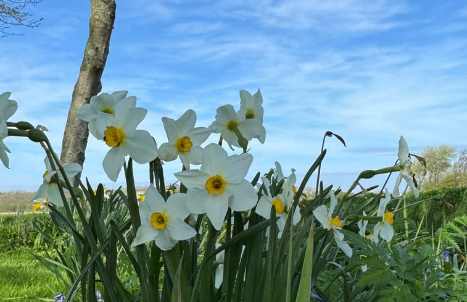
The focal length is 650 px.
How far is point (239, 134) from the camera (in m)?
0.47
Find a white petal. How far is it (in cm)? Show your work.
Position in the image: (216, 209)
Endpoints: (215, 228), (218, 194)
Size in pixels = √((218 - 215)² + (228 - 194)²) = 34 px
Physical size ≈ 2.2 cm
Distance from the camera = focal length · physical size / size in pixels = 650 · 2.2 / 34 = 42.1 cm
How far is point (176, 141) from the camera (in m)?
0.43
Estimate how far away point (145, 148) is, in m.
0.41
